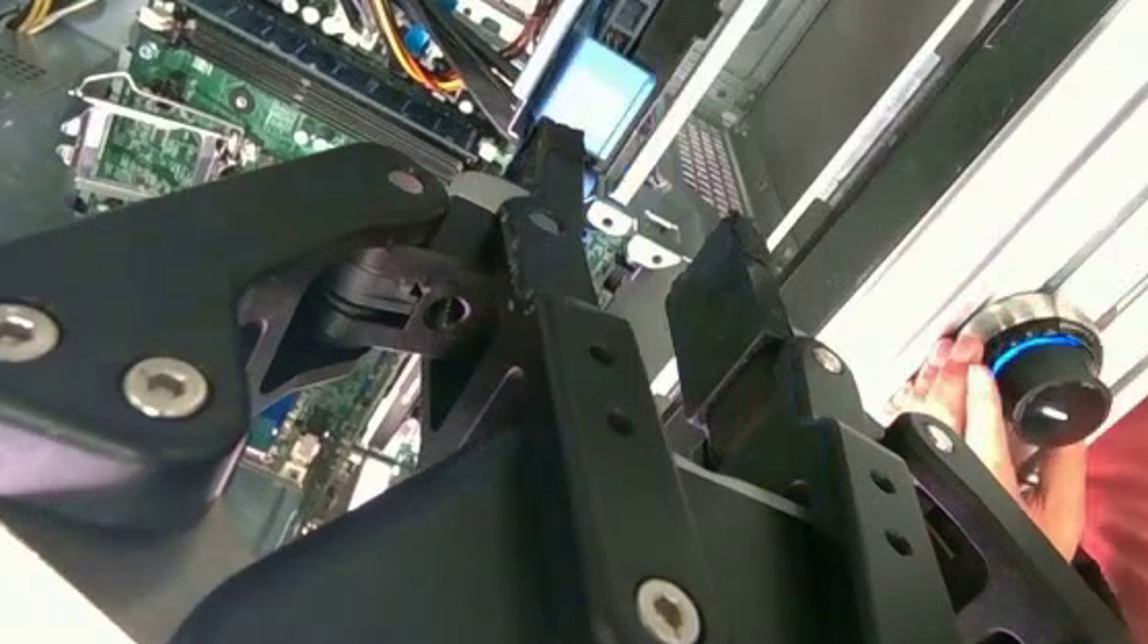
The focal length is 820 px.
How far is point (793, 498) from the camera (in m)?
0.098
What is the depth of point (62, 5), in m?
0.335
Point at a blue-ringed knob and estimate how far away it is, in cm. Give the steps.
Position in the image: (1044, 367)
Edges: (1010, 294), (1085, 439)
Span in pixels = sqrt((1085 - 1010)^2 + (439 - 294)^2) = 163 px
Actual span: about 7.8 cm
Depth = focal length * actual span / span in pixels = 820 * 7.8 / 163 = 39.2 cm
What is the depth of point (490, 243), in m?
0.115
